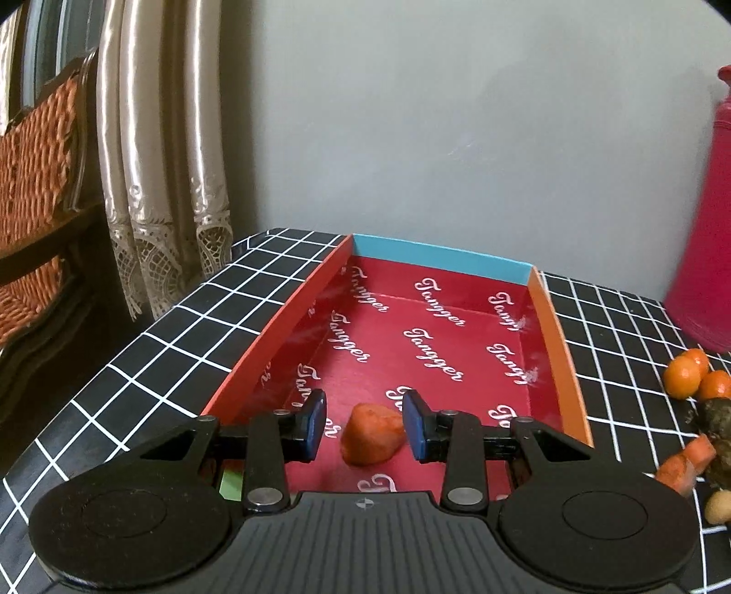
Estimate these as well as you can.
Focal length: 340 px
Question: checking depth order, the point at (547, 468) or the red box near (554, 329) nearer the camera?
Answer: The point at (547, 468), I think.

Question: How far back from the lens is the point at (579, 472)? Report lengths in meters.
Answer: The camera is 0.060 m from the point at (579, 472).

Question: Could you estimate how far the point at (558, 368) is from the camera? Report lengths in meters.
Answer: Close to 0.177 m.

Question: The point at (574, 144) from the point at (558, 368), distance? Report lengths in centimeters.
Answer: That's roughly 33.1 cm.

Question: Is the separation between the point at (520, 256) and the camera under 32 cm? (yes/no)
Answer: no

